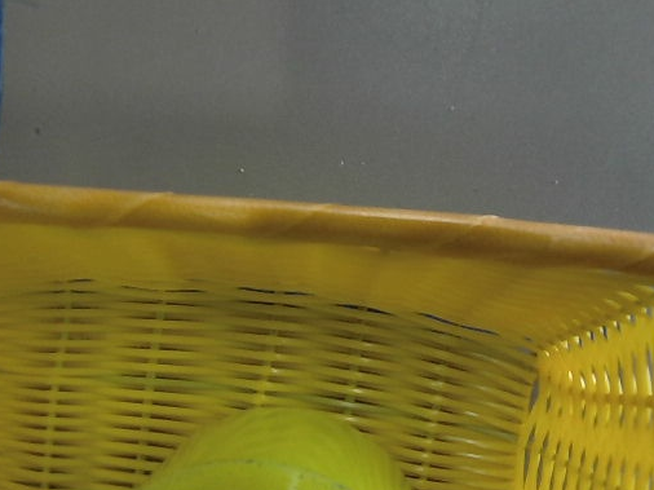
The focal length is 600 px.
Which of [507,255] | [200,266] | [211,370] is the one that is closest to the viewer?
[507,255]

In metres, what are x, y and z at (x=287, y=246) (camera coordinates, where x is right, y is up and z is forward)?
(-0.011, 0.000, 0.168)

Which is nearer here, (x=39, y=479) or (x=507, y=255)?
(x=507, y=255)

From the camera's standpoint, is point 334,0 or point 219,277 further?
point 334,0

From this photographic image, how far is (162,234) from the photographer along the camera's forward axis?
171mm

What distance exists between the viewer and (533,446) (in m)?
0.203

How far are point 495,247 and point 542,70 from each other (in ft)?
0.321

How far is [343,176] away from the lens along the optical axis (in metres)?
0.228

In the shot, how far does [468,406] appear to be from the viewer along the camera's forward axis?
211 millimetres

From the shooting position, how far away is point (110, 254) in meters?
0.193

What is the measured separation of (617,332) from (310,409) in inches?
4.23

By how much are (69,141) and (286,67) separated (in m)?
0.091

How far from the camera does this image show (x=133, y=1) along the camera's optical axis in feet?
0.786

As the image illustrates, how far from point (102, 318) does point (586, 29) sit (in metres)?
0.209

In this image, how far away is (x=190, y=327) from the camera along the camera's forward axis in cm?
22.2

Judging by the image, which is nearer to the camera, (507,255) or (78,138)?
(507,255)

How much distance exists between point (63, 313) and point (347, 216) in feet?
0.422

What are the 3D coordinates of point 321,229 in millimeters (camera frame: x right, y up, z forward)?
(-1, 4, 160)

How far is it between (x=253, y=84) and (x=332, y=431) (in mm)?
132

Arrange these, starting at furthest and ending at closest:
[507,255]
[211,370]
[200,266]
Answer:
[211,370], [200,266], [507,255]

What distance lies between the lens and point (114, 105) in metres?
0.240

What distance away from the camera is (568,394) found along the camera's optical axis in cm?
19.1

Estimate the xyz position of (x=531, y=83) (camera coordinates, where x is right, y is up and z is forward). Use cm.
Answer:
(7.6, 6.0, 22.0)
